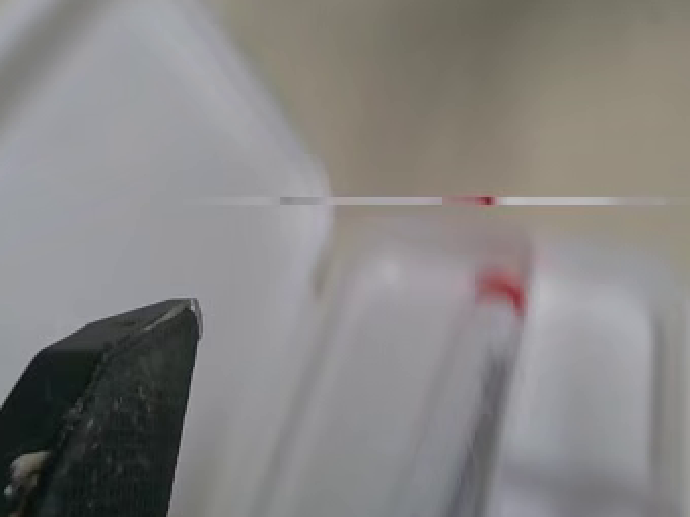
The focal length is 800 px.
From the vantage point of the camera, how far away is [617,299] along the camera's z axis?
203 millimetres

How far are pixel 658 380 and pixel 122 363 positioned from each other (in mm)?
146

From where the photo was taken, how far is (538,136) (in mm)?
242

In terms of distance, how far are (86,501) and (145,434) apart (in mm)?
16

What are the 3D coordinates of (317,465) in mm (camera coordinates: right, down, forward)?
(-6, 47, 185)

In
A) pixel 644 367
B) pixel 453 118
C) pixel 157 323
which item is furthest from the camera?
pixel 453 118

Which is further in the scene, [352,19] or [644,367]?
[352,19]

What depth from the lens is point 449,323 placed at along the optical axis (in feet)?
0.672

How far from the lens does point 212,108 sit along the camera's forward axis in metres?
0.189

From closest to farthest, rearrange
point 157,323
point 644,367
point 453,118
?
point 157,323 → point 644,367 → point 453,118

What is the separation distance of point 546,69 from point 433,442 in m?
0.137

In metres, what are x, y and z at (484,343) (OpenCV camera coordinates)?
(0.035, 0.021, 0.200)

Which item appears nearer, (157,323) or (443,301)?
(157,323)

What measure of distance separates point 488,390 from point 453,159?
0.079m

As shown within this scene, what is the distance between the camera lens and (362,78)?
0.270 metres

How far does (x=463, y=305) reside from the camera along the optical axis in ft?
0.682

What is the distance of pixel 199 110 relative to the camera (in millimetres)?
186

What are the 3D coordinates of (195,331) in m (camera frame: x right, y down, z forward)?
(-0.019, 0.009, 0.106)

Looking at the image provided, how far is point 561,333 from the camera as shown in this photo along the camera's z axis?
19.9 cm

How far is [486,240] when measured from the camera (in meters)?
0.220

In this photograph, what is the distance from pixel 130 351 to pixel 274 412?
0.368 feet
